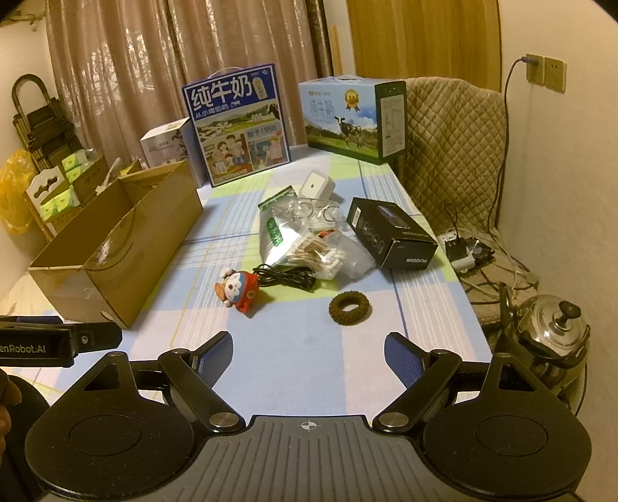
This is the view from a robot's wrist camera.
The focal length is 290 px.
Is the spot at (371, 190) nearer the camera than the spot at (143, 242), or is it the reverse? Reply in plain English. The spot at (143, 242) is in front.
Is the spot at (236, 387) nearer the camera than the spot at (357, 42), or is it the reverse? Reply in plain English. The spot at (236, 387) is in front.
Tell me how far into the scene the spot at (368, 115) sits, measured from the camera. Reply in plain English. Maybe 23.1 inches.
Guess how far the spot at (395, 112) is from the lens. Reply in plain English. Its depth is about 23.6 inches.
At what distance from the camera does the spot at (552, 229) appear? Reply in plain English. It's roughly 23.9 inches from the lens.
